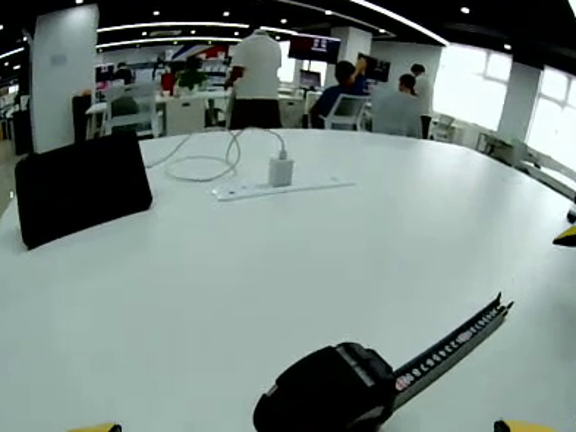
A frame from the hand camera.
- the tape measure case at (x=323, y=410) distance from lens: 5 in
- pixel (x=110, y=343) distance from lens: 9 in
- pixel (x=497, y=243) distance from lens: 19 in
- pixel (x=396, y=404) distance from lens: 8 in
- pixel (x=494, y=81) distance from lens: 168 in
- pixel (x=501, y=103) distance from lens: 167 in
